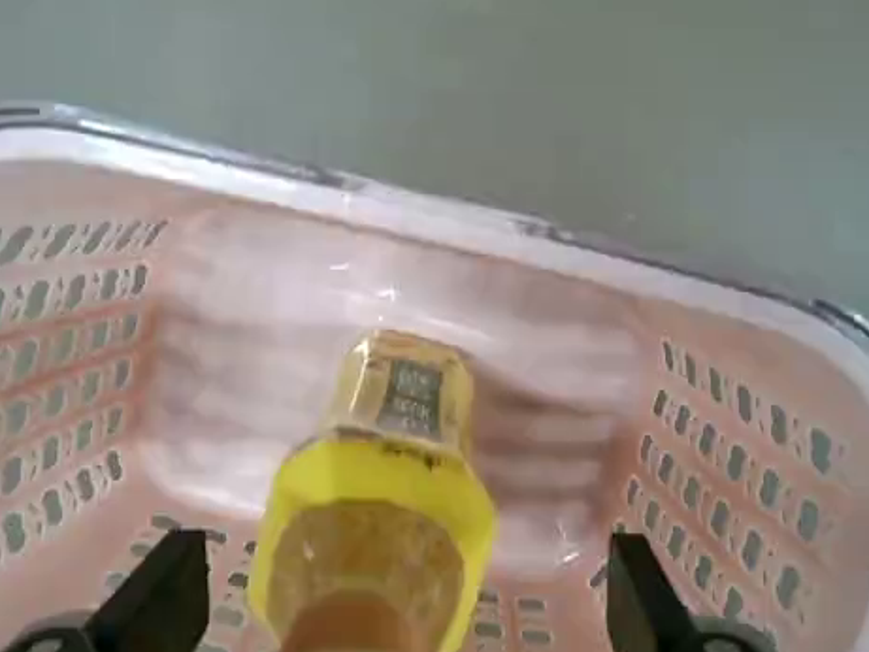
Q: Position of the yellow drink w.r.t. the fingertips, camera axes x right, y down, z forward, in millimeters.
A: (-10, 2, 15)
